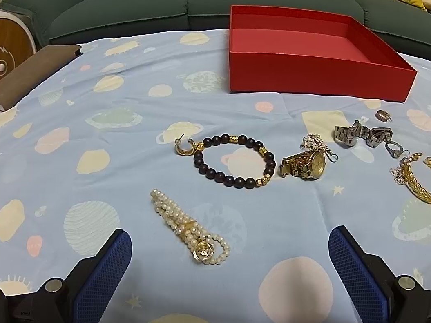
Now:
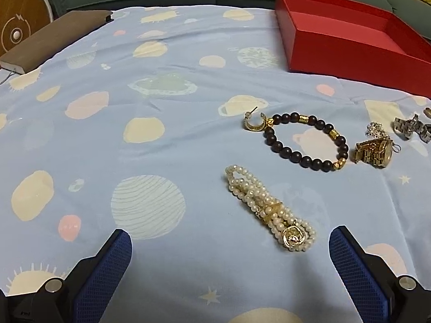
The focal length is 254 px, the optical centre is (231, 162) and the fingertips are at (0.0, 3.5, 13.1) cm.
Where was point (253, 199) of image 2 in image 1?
[170, 218]
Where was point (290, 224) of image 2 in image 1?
[201, 240]
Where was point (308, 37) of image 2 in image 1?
[244, 57]
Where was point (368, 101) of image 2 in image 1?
[306, 113]
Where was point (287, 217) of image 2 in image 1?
[199, 234]
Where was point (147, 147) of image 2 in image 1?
[94, 177]
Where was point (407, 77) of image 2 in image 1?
[358, 82]
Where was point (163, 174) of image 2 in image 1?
[105, 200]
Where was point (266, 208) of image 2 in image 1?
[180, 226]
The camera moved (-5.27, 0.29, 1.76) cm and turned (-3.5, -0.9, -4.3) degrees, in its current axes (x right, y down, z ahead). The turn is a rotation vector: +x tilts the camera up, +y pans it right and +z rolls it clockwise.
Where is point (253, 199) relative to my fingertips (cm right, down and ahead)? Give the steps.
Match in image 1: (170, 218)
Lens distortion: small
With the camera's turn undone = (170, 218) rotated by (3.5, 0.9, 4.3) degrees = (171, 197)
Shift in x = 171 - 253 = -82 px
Pixels from centre = 171 - 231 = -60 px
Depth = (focal length × move right - pixels from centre × move ahead) / shift = (254 × (-5.27) - (-60) × 1.76) / (-82) = (-1338.58 - (-105.6)) / (-82) = -1232.98 / (-82) = 15.0 cm
Right of the camera = (x - centre x) × depth / focal length = (253 - 231) × 15.0 / 254 = 1.3 cm
Down from the camera = (y - centre y) × depth / focal length = (199 - 162) × 15.0 / 254 = 2.2 cm
From the fingertips = (right, down, depth) - fingertips = (1.3, 2.2, 15.0) - (0.0, 3.5, 13.1) = (1.3, -1.3, 1.9) cm
If I closed now, would that point be between the fingertips? no
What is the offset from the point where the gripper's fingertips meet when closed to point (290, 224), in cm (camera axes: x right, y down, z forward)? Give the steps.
Match in image 1: (201, 240)
Lens distortion: small
With the camera's turn undone = (201, 240) rotated by (3.5, 0.9, 4.3) degrees = (200, 221)
Shift in x = 200 - 290 = -90 px
Pixels from centre = 200 - 231 = -31 px
Depth = (focal length × move right - pixels from centre × move ahead) / shift = (254 × (-5.27) - (-31) × 1.76) / (-90) = (-1338.58 - (-54.56)) / (-90) = -1284.02 / (-90) = 14.3 cm
Right of the camera = (x - centre x) × depth / focal length = (290 - 231) × 14.3 / 254 = 3.3 cm
Down from the camera = (y - centre y) × depth / focal length = (224 - 162) × 14.3 / 254 = 3.5 cm
From the fingertips = (right, down, depth) - fingertips = (3.3, 3.5, 14.3) - (0.0, 3.5, 13.1) = (3.3, 0.0, 1.2) cm
If I closed now, would that point be between the fingertips? maybe
